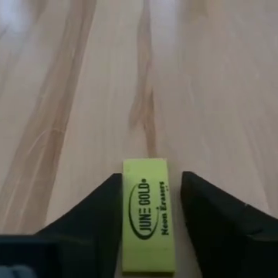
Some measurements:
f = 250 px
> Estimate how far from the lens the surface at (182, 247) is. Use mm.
85 millimetres
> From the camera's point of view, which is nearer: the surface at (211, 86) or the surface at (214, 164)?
The surface at (214, 164)
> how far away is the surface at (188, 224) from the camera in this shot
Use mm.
93 millimetres
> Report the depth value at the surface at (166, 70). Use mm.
124 millimetres
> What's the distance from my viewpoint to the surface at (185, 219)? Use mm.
91 millimetres
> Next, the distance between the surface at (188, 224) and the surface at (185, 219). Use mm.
4 millimetres
